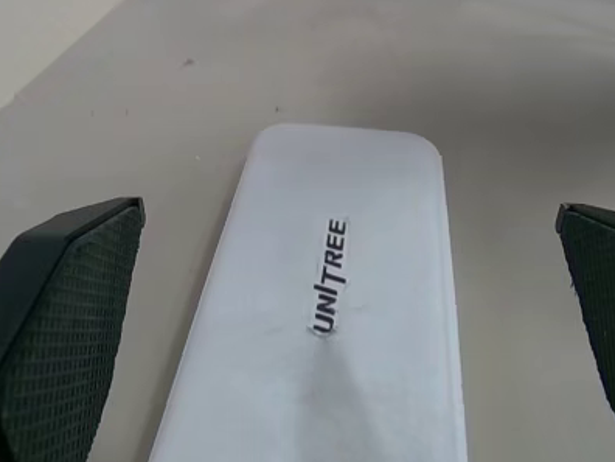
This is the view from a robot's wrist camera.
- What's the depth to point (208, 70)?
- 36.8 cm
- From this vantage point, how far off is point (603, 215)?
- 9.3 cm
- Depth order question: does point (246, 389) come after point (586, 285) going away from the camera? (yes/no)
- Yes
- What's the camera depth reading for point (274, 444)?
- 17.5 cm
